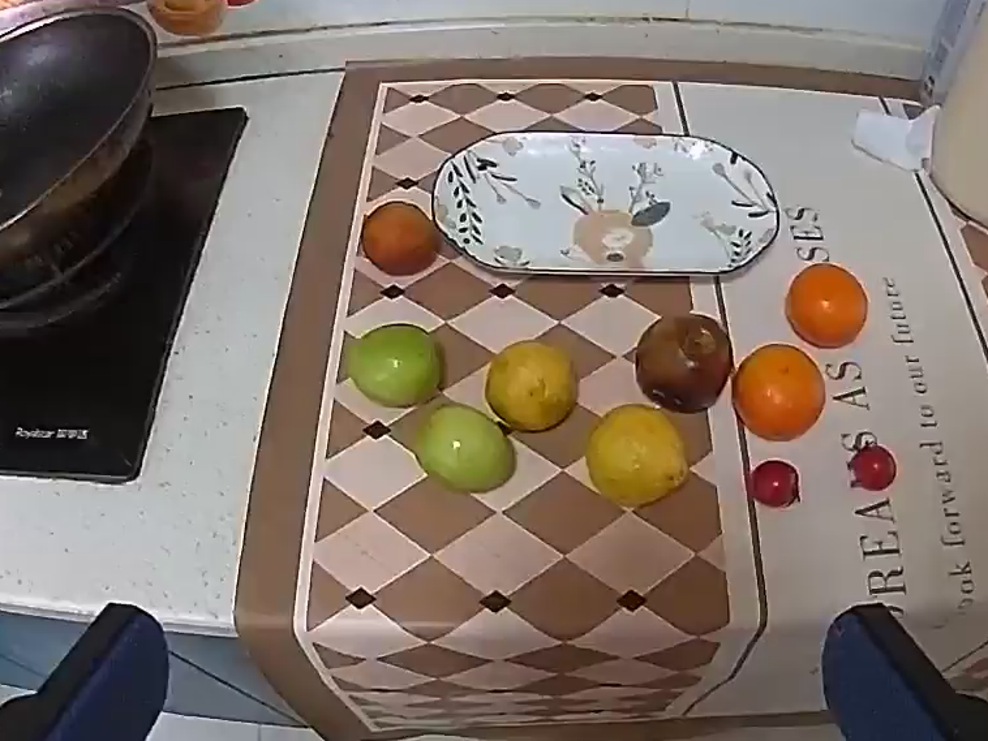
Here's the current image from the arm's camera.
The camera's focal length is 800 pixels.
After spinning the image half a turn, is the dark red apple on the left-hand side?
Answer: yes
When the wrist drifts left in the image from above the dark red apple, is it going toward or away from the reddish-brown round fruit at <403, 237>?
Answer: toward
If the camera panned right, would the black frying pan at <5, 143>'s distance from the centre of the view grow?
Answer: yes
